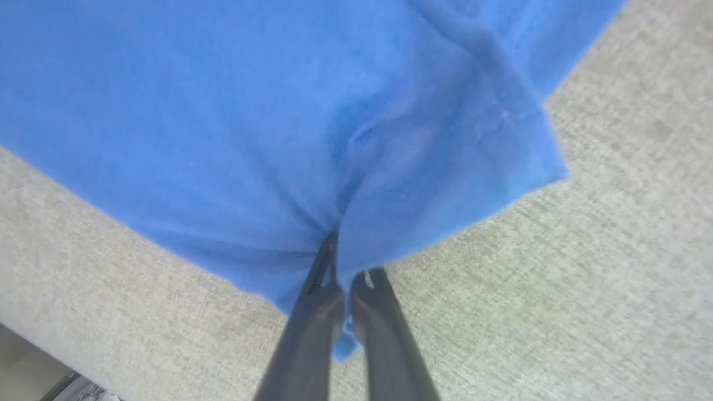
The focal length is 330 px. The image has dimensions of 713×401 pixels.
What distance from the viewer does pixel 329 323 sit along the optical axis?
72mm

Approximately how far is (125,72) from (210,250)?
53mm

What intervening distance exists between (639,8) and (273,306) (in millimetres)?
118

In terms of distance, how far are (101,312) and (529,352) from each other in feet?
0.47

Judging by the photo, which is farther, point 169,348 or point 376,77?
point 169,348

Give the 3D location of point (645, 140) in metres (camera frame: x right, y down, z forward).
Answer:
(0.068, -0.014, 0.081)

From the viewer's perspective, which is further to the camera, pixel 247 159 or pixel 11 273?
pixel 11 273

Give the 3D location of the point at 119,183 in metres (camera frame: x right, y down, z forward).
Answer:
(-0.069, -0.005, 0.093)

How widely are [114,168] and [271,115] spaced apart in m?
0.05

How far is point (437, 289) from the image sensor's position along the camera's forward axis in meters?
0.10

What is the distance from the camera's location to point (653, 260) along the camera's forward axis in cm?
8.8

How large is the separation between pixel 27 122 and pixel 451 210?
0.12 metres

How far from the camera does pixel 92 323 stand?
0.12 metres

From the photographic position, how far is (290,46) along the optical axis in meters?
0.08

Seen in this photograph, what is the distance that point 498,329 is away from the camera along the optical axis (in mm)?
97

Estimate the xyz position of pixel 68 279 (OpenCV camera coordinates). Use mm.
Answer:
(-103, 28, 110)

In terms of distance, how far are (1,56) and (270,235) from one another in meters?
0.09

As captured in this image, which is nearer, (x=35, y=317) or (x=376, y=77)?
(x=376, y=77)

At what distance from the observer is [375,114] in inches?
3.26

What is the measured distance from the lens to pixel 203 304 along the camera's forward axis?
0.348 ft

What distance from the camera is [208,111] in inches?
3.36
